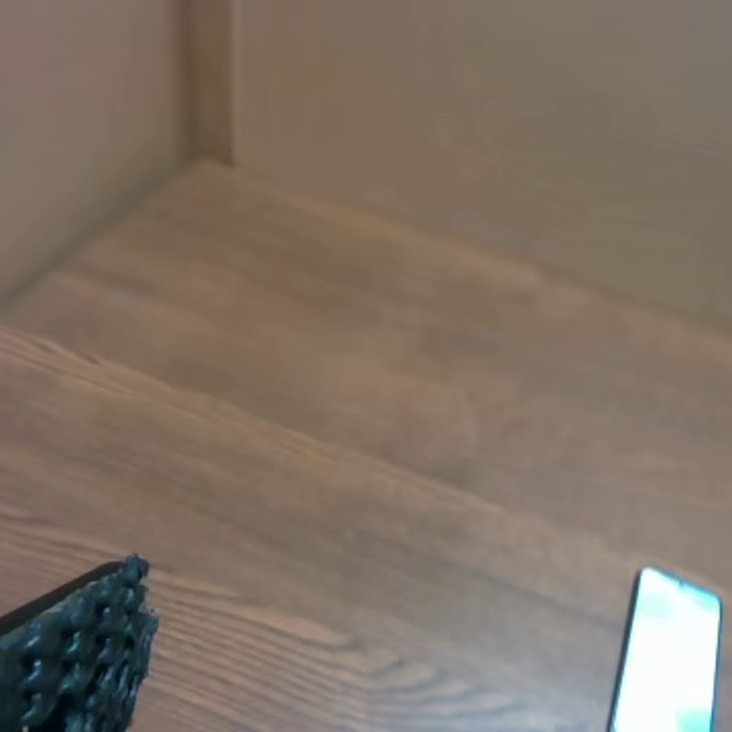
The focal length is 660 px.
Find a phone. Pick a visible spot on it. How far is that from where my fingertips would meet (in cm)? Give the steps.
Where the fingertips would meet: at (458, 601), depth ≈ 9.5 cm
Phone: at (674, 649), depth ≈ 54.3 cm
Ahead = object depth - fingertip depth = 54.3 - 9.5 = 44.8 cm
Right of the fingertips ≈ 17.3 cm
Down from the fingertips ≈ 19.9 cm
Total distance = √(ahead² + right² + down²) = √(44.8² + 17.3² + 19.9²) = 52.0 cm
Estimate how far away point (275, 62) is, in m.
0.796
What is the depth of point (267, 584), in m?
0.519
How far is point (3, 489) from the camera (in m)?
0.529
